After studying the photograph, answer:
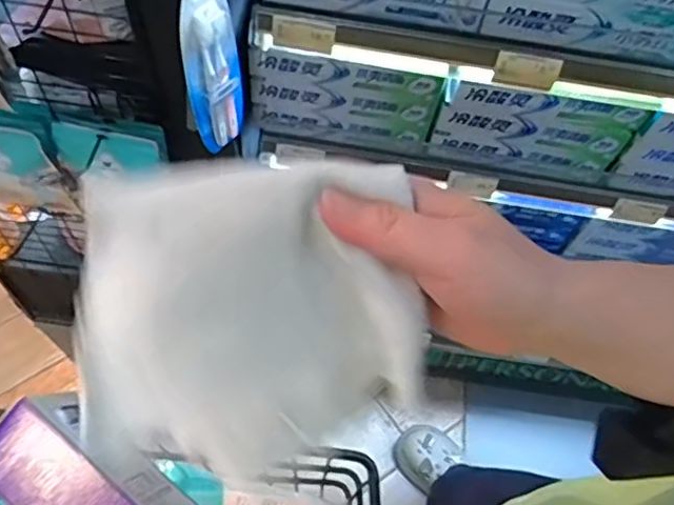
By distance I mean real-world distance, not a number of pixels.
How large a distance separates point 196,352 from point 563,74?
0.582 m

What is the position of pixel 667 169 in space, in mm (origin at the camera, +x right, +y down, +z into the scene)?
(435, -109, 875)

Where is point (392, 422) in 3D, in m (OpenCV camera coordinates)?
(0.127, 0.393, 1.524)

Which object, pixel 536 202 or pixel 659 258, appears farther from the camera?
pixel 659 258

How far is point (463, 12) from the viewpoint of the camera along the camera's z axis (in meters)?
0.679

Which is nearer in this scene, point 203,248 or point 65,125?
point 203,248

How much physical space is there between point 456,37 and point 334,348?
501mm

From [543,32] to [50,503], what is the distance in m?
0.623

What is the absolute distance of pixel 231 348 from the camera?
0.940 ft

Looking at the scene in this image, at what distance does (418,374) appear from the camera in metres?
0.288

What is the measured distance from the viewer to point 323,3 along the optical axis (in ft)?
2.239

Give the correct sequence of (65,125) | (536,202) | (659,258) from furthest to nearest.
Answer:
1. (659,258)
2. (536,202)
3. (65,125)

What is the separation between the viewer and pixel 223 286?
10.86 inches

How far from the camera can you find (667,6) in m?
0.649

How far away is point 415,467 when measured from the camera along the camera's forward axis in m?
1.423

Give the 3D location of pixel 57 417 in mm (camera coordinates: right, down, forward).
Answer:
(-131, 77, 308)

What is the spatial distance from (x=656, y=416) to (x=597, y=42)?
0.479m

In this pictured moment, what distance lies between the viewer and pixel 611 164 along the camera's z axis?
0.884 metres

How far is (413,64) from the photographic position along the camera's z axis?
741 millimetres

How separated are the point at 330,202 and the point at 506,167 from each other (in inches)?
27.31

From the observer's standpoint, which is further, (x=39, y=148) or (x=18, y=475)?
(x=39, y=148)

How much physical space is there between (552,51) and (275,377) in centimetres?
55.3

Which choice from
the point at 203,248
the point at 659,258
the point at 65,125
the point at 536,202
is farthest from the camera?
the point at 659,258
